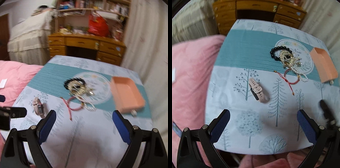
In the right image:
For this photo, is the watch at (258, 91) or the surface at (261, 42) closer to the camera?
=> Should be the watch at (258, 91).
What distance is the surface at (210, 107) from the camera at?
=> I'd estimate 22.5 centimetres.
Camera distance of the surface at (236, 29)?
=> Roughly 34.0 centimetres.
Of the surface at (295, 91) and the surface at (322, 41), is the latter farther from the camera?
=> Yes.
Tell me the distance from the viewpoint to the surface at (254, 66).
=> Around 27.5 centimetres.
How far from the camera would you say the surface at (303, 75) is?
=> I'd say 27.7 centimetres.
Find the distance between the surface at (295, 91) and the surface at (303, 75).
=> Just about 8.4 centimetres.
